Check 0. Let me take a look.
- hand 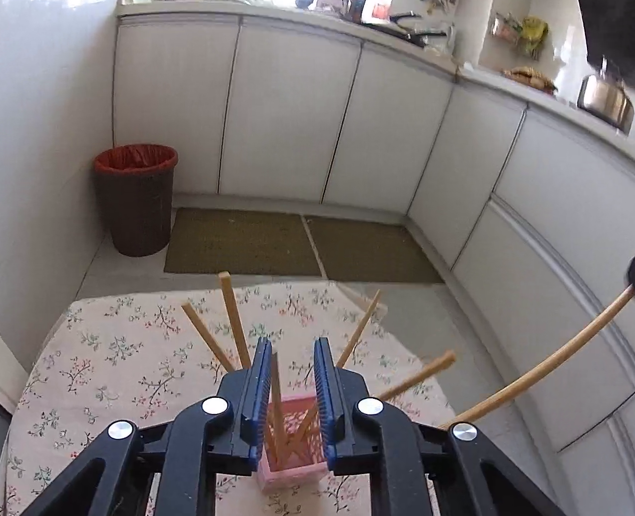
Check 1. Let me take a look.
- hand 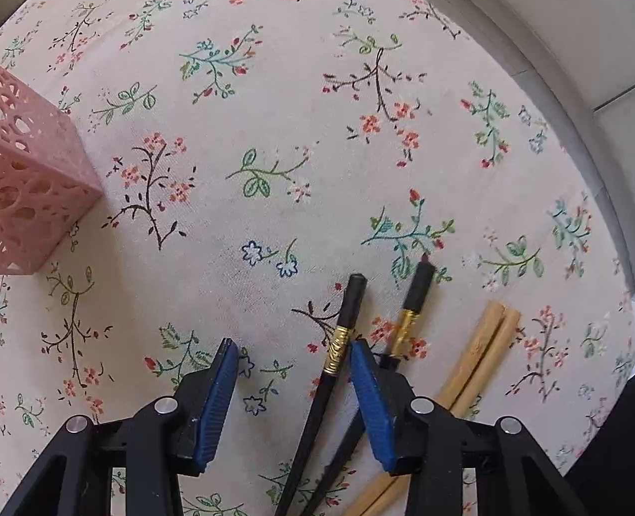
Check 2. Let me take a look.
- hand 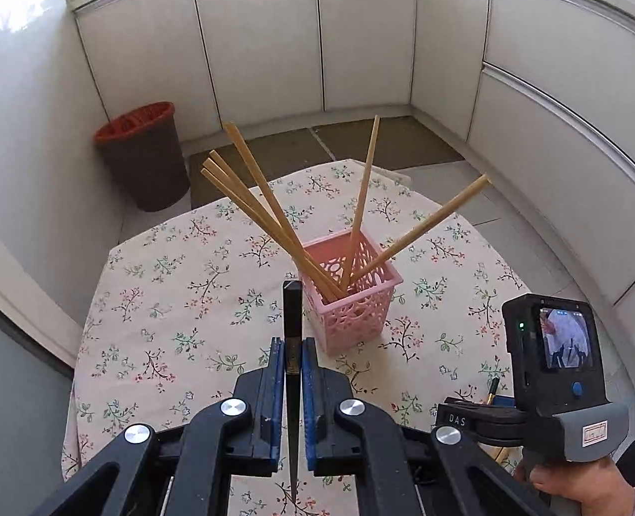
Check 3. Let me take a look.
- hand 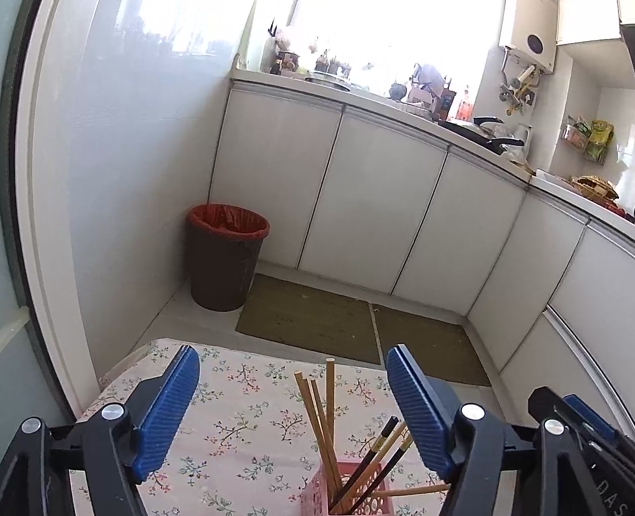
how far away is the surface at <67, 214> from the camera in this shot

24.5 centimetres.

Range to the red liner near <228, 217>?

106.3 centimetres.

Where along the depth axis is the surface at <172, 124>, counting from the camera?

64.8 centimetres.

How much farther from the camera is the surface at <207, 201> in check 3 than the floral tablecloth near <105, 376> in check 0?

80.7 centimetres.

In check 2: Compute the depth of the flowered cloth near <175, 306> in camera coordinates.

36.4 centimetres.

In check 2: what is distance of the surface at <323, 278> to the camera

27.7 centimetres.

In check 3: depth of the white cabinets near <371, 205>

110.9 centimetres.

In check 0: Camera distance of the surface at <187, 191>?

106.0 centimetres.

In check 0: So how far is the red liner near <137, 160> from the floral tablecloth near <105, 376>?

78.3 centimetres.

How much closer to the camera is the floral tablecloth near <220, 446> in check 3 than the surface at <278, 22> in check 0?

40.8 centimetres.

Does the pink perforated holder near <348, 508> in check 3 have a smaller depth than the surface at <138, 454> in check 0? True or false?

False.

